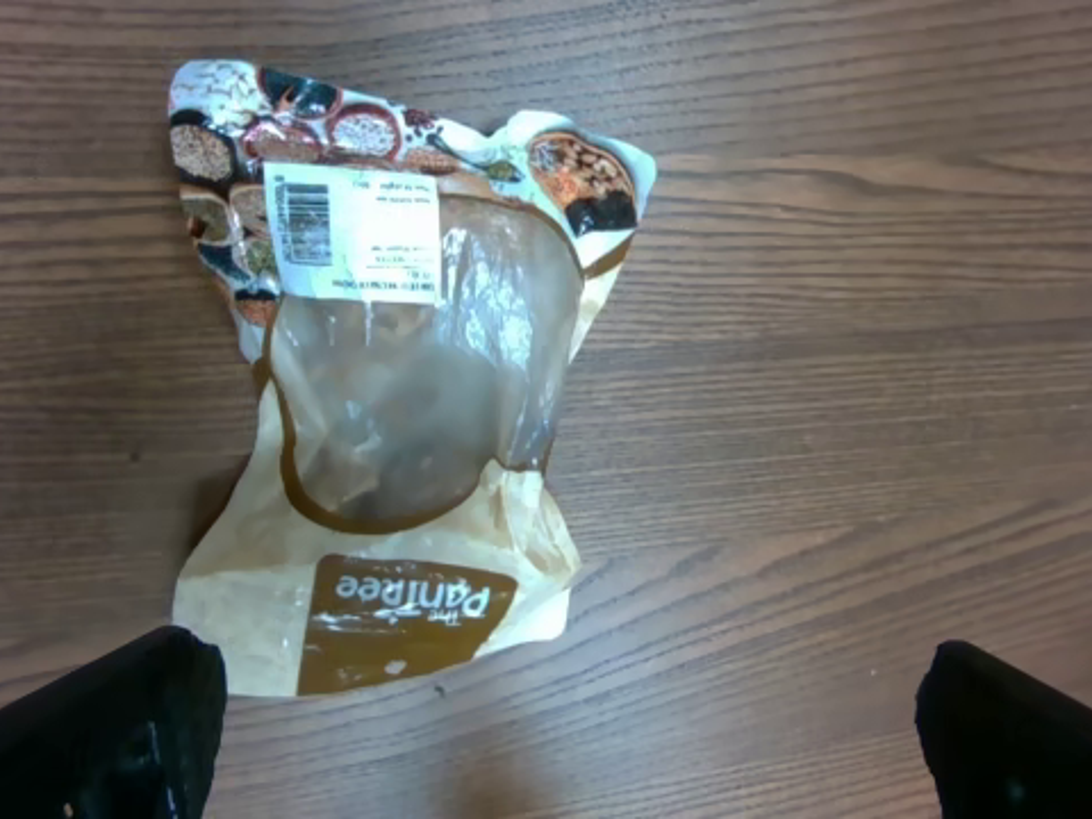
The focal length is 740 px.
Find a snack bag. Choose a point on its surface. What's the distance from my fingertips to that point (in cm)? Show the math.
Where the fingertips would meet: pixel (558, 673), depth ≈ 9.5 cm
Snack bag: pixel (412, 240), depth ≈ 21.9 cm
Forward = object depth - fingertip depth = 21.9 - 9.5 = 12.4 cm
Right of the fingertips ≈ -4.4 cm
Down from the fingertips ≈ -8.5 cm
Straight-line distance = √(forward² + right² + down²) = √(12.4² + (-4.4)² + (-8.5)²) = 15.7 cm
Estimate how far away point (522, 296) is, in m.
0.239
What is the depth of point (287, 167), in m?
0.207
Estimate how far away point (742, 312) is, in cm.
30.6
